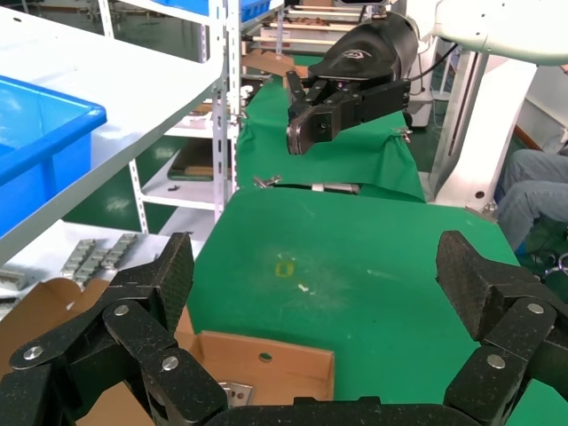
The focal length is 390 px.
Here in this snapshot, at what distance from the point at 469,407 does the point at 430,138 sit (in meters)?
3.512

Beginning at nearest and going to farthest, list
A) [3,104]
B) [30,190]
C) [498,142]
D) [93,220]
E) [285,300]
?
[30,190]
[3,104]
[285,300]
[498,142]
[93,220]

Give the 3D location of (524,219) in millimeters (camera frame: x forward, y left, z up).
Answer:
(1556, -984, -28)

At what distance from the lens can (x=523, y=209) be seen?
1.544 meters

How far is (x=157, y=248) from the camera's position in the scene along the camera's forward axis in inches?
33.88

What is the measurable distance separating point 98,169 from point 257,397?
1.047 feet

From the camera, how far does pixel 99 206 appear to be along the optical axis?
2208 millimetres

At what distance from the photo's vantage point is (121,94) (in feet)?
1.858

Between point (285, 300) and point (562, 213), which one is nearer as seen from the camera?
point (285, 300)

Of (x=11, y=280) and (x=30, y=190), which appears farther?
(x=11, y=280)

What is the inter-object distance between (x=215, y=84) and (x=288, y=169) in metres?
0.740

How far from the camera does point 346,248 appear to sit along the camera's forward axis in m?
0.725

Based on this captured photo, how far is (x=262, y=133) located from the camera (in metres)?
1.309

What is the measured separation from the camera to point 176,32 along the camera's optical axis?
4.725 meters

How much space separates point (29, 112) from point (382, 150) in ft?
3.646

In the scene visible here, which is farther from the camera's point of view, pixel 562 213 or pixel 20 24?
pixel 562 213

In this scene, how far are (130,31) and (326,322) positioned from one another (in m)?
5.092

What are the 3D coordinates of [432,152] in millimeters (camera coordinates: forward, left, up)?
(3038, -1175, 479)

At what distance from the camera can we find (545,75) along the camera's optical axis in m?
3.064

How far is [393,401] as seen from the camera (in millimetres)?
473

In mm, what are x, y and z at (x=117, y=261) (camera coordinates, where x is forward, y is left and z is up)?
(804, 346, -101)

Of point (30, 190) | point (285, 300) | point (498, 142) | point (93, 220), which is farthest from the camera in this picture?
point (93, 220)

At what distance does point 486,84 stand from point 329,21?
187.8cm
